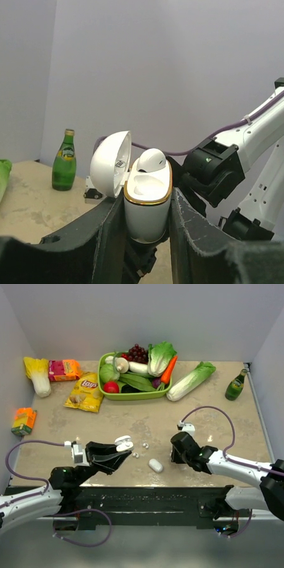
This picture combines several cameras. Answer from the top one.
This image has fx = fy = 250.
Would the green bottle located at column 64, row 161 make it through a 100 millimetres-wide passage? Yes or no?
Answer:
yes
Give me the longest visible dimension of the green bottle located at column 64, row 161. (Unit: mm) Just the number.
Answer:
164
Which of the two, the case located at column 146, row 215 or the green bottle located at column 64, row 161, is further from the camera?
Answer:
green bottle
